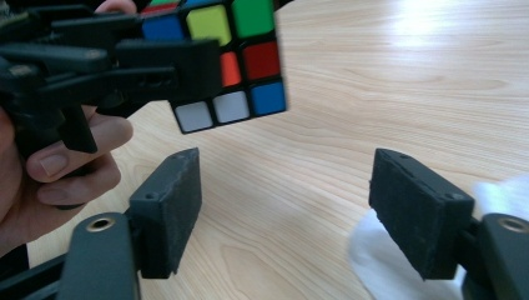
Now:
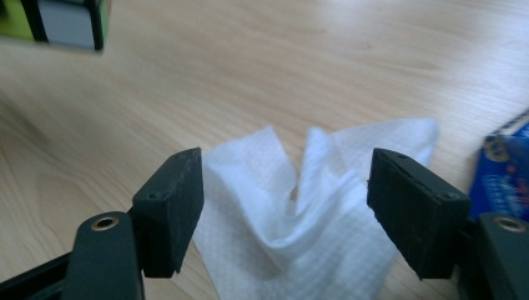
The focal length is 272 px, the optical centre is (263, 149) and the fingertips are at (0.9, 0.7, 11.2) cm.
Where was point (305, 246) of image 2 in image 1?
out of view
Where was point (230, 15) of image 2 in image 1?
[338, 82]
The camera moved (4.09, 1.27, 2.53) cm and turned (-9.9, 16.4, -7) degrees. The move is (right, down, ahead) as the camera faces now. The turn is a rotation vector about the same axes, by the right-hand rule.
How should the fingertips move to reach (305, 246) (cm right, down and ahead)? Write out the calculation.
Match in image 1: out of view, so can't triangulate
Depth ~ 12.4 cm
Right of the camera = (x - centre x) * depth / focal length = (305 - 263) * 12.4 / 272 = 1.9 cm
Down from the camera = (y - centre y) * depth / focal length = (246 - 149) * 12.4 / 272 = 4.4 cm
From the fingertips = (right, down, depth) - fingertips = (1.9, 4.4, 12.4) - (0.9, 0.7, 11.2) = (1.0, 3.7, 1.2) cm
Between the fingers? no
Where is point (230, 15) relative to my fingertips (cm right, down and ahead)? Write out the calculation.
Match in image 1: (338, 82)
Lens distortion: small
With the camera's turn undone = (338, 82) rotated by (9.9, -16.4, 7) degrees = (271, 39)
Parallax in x = 271 - 230 = 41 px
Pixels from centre = 271 - 263 = 8 px
Depth = (focal length * move right - pixels from centre * move ahead) / parallax = (272 * 4.09 - 8 * 2.53) / 41 = (1112.48 - 20.24) / 41 = 1092.24 / 41 = 26.6 cm
Right of the camera = (x - centre x) * depth / focal length = (230 - 263) * 26.6 / 272 = -3.2 cm
Down from the camera = (y - centre y) * depth / focal length = (15 - 149) * 26.6 / 272 = -13.1 cm
From the fingertips = (right, down, depth) - fingertips = (-3.2, -13.1, 26.6) - (0.9, 0.7, 11.2) = (-4.1, -13.8, 15.4) cm
Between the fingers? no
